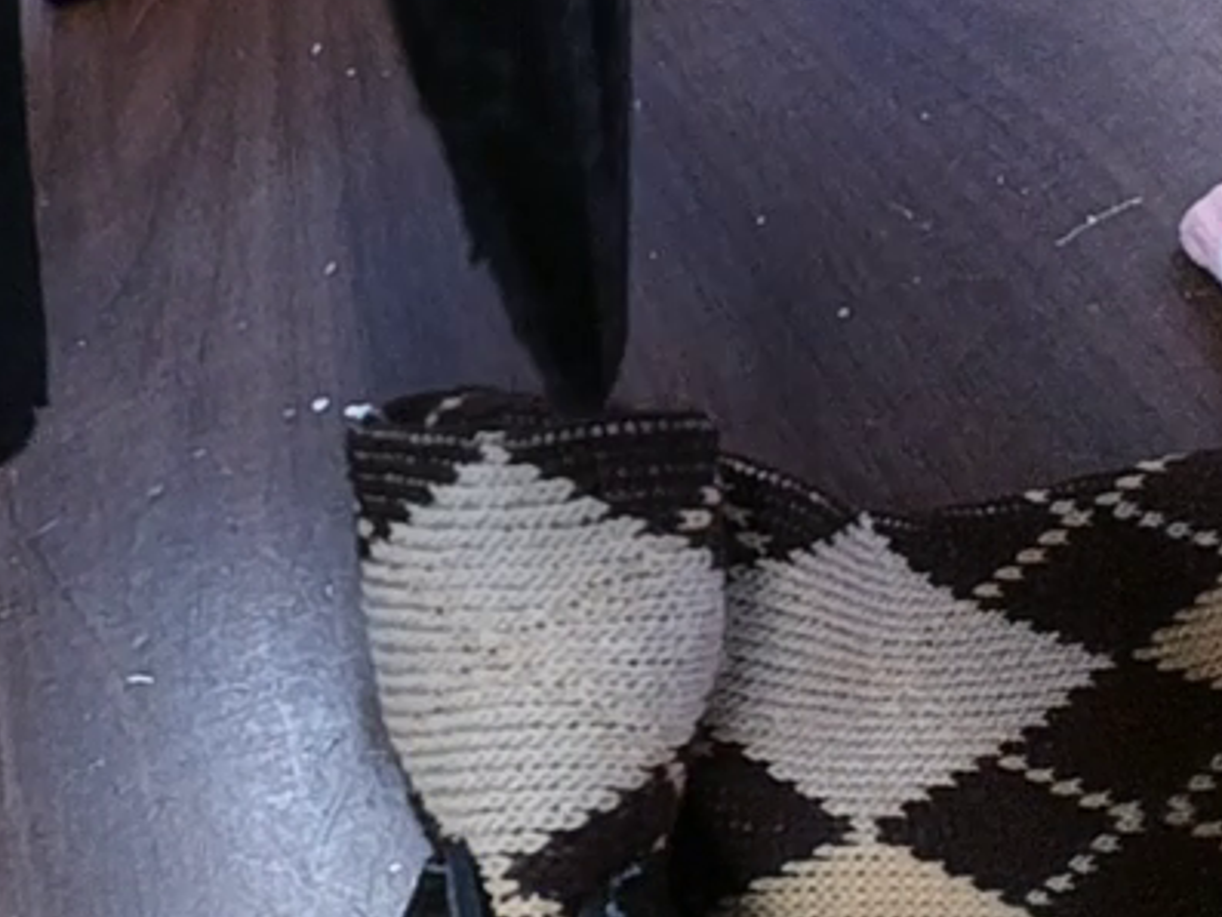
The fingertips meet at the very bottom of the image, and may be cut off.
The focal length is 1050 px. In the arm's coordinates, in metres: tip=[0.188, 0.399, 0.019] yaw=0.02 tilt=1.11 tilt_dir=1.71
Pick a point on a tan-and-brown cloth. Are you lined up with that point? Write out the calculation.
Tan-and-brown cloth: at (567, 623)
Where the gripper would land, going straight down: (537, 896)
Offset right in the image ≈ 0.008 m
Offset up in the image ≈ 0.021 m
Image right, in the arm's axes = (cos(yaw), sin(yaw)) = (cos(0.02), sin(0.02)) = (1.000, 0.020)
Image up, in the arm's axes = (-sin(yaw), cos(yaw)) = (-0.020, 1.000)
Move = offset right × image right + offset up × image up = 0.008 × (1.000, 0.020) + 0.021 × (-0.020, 1.000) = (0.008, 0.021) m
Goal = tip + move = (0.188, 0.399) + (0.008, 0.021) = (0.196, 0.420) m
Length of the move = √(0.008² + 0.021²) = 0.022 m
Lined up (within 0.02 m)? 0.022 ≥ 0.02, so no
